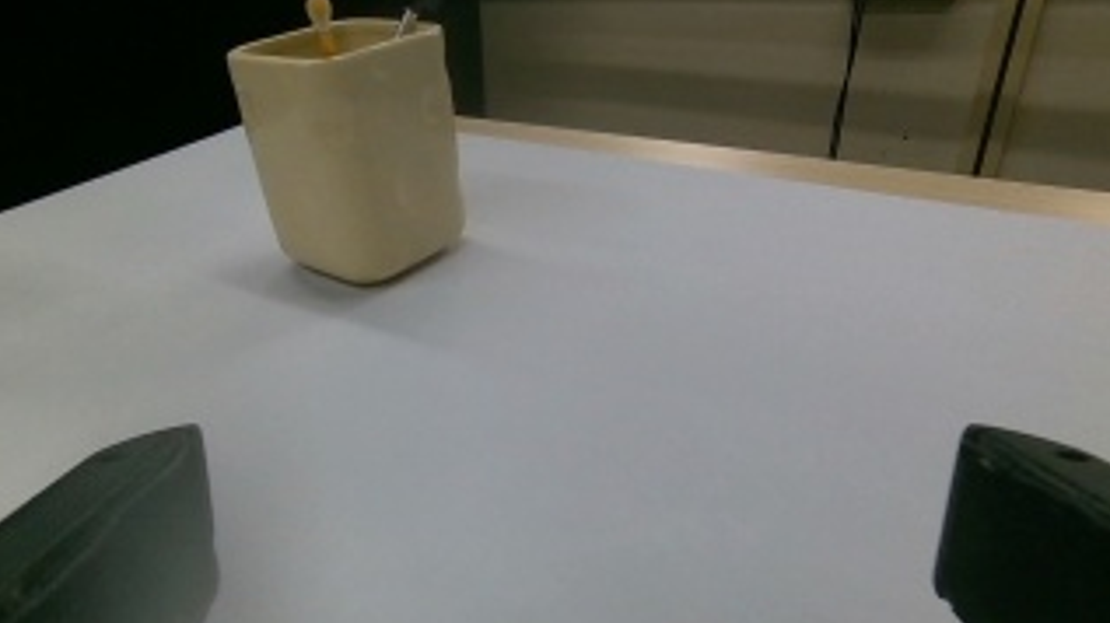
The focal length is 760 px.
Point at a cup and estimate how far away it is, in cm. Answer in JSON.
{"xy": [351, 117], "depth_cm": 33.2}
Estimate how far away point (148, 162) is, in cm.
61.2
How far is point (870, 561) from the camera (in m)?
0.212
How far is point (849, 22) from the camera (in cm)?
127.9
